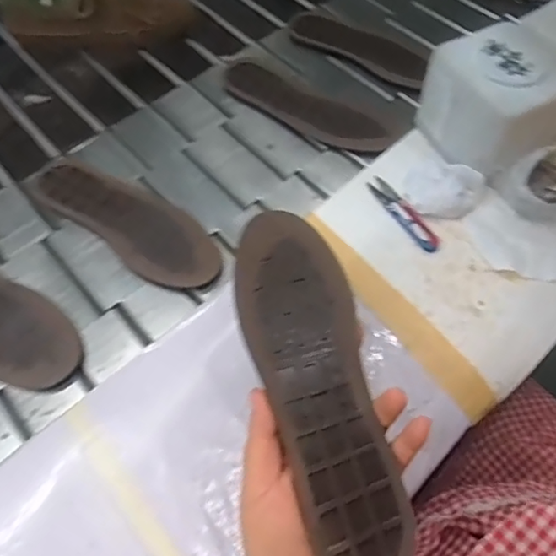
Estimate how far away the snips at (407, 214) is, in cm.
54.6
